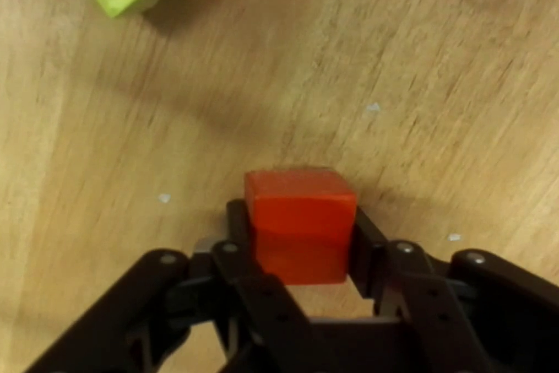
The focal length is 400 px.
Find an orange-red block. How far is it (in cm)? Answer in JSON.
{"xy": [302, 199], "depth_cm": 13.6}
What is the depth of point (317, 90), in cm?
15.0
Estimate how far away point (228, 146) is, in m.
0.156
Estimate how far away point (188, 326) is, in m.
0.119
